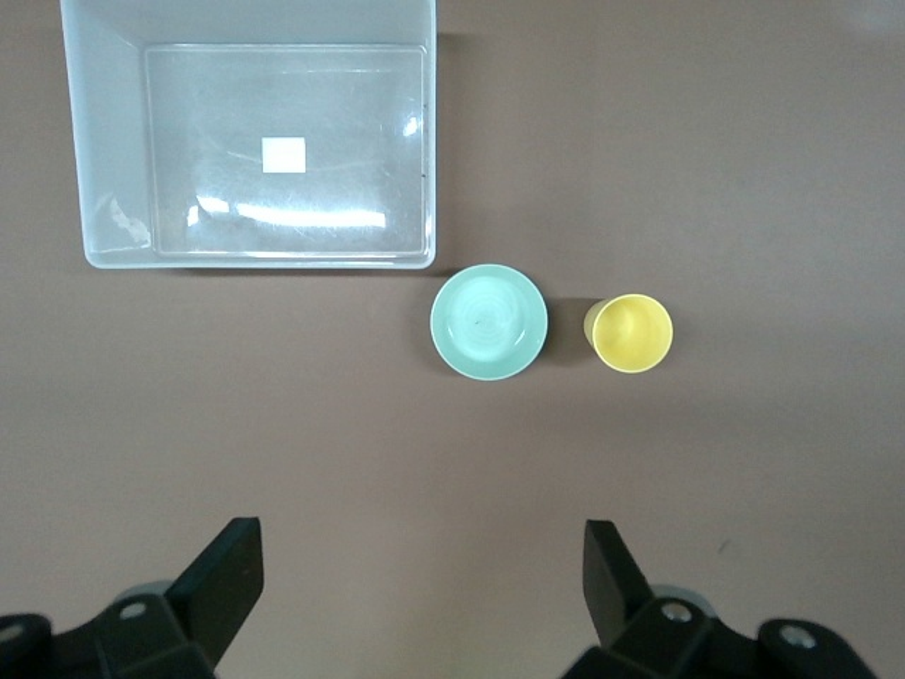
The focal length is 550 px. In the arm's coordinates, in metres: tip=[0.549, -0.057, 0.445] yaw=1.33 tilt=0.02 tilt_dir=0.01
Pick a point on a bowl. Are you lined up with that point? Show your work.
Bowl: pixel (487, 321)
Going straight down, the gripper lands at: (445, 365)
Offset right in the image ≈ 0.046 m
Offset up in the image ≈ 0.041 m
Image right, in the arm's axes = (cos(yaw), sin(yaw)) = (cos(1.33), sin(1.33)) = (0.238, 0.971)
Image up, in the arm's axes = (-sin(yaw), cos(yaw)) = (-0.971, 0.238)
Move = offset right × image right + offset up × image up = 0.046 × (0.238, 0.971) + 0.041 × (-0.971, 0.238) = (-0.029, 0.054) m
New position = tip + move = (0.549, -0.057) + (-0.029, 0.054) = (0.520, -0.003) m
Length of the move = √((-0.029)² + 0.054²) = 0.061 m
Lined up (within 0.02 m)? 0.061 ≥ 0.02, so no
